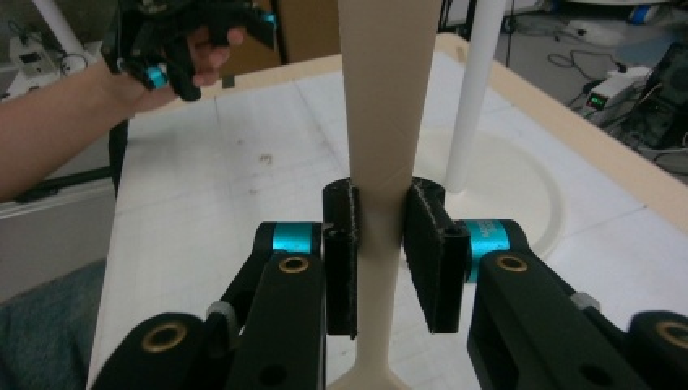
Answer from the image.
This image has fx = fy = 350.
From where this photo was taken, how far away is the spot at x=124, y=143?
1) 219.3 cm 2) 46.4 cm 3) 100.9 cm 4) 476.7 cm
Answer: 2)
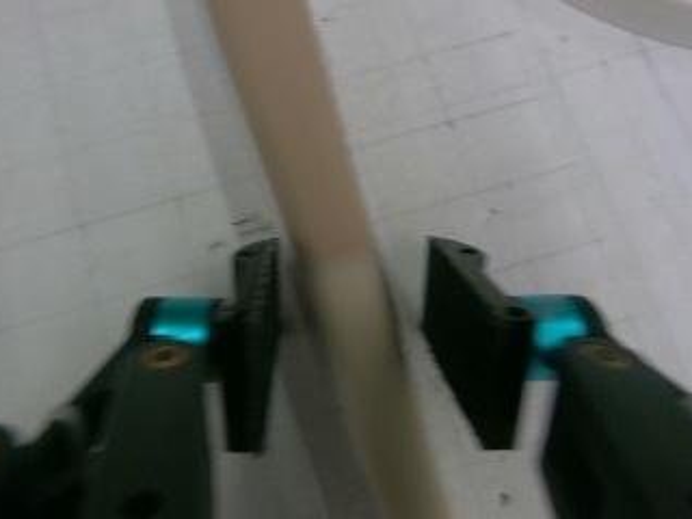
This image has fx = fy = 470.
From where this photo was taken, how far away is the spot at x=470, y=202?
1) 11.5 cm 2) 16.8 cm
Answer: 1)
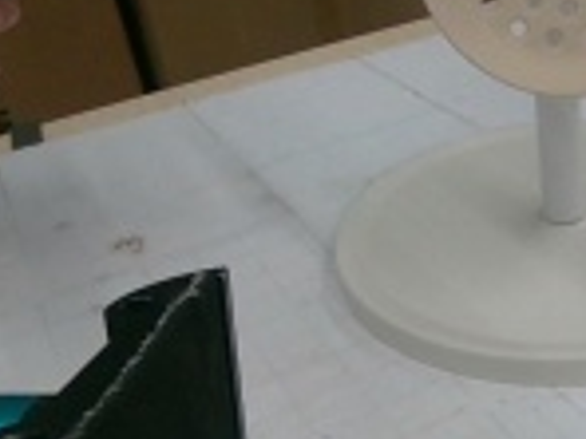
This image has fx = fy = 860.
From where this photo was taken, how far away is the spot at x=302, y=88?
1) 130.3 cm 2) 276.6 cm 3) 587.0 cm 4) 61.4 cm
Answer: 4)
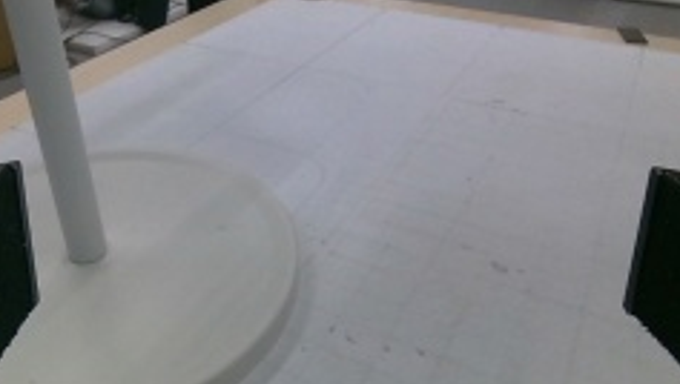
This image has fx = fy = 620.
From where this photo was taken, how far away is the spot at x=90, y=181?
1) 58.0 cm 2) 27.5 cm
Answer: 2)
